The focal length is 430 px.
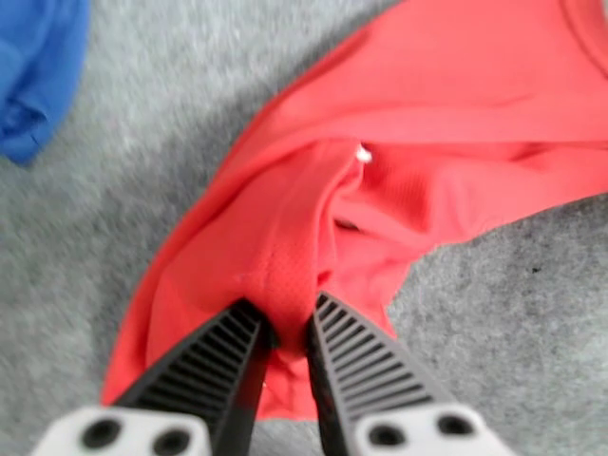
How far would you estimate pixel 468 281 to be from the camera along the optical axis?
0.21m

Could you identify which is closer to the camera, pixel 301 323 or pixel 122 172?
pixel 301 323

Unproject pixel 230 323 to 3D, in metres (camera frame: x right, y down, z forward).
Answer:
(-0.017, 0.026, 0.112)

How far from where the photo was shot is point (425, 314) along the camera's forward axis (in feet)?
0.69

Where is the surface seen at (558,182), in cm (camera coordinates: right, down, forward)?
(11.3, -1.8, 18.9)

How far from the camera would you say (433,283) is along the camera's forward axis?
0.694ft

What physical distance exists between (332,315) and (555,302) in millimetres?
152

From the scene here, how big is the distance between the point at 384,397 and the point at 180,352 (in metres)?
0.04

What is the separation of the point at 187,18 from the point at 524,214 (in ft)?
0.62

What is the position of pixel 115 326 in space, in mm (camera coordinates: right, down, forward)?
(-94, 53, 225)

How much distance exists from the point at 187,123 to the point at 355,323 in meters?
0.16

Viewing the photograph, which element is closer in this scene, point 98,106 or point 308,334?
point 308,334

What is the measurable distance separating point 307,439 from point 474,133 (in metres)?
0.16

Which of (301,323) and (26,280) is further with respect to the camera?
(26,280)

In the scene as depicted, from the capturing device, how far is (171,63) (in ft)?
0.74

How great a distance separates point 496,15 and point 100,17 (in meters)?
0.20

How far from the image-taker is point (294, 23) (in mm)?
221

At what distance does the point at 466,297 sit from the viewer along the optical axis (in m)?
0.21

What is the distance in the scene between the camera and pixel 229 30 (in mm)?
223

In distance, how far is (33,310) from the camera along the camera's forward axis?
0.23 metres

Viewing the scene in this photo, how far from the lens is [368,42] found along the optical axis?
191mm
